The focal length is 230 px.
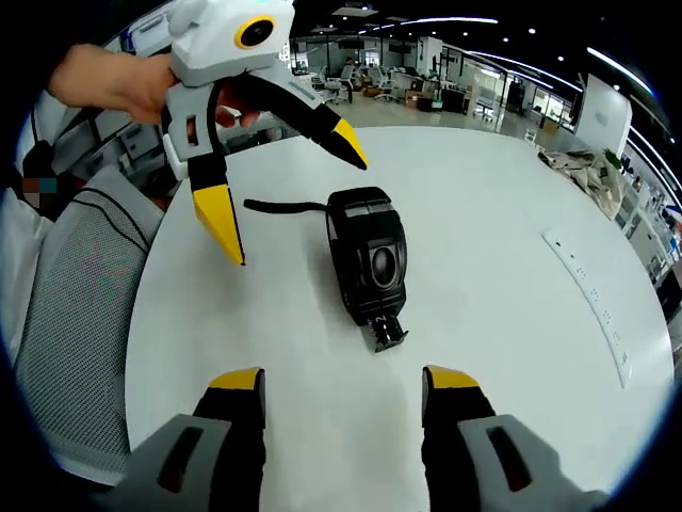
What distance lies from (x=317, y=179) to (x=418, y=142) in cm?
27.2

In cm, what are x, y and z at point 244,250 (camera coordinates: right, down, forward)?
(-11.2, -1.5, 23.5)

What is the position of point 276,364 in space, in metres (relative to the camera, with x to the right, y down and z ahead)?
(-0.053, 0.078, 0.157)

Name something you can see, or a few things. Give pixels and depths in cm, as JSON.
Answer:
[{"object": "tape measure", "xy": [369, 257], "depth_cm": 13.2}]

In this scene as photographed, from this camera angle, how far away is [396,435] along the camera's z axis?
12.1 cm

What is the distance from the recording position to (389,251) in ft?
0.437

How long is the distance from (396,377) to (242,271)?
6.94 inches

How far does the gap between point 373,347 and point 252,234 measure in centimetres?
18.6

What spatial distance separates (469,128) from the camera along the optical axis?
2.890 metres

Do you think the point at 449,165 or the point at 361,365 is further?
the point at 449,165

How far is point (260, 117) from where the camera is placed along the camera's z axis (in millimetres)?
783

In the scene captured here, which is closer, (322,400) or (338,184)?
(322,400)

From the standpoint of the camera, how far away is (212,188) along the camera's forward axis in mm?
108

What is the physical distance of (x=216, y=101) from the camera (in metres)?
0.103

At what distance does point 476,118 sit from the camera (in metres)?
3.417

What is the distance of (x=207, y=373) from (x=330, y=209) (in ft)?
0.553

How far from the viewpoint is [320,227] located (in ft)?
0.829

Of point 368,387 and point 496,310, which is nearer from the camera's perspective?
point 368,387
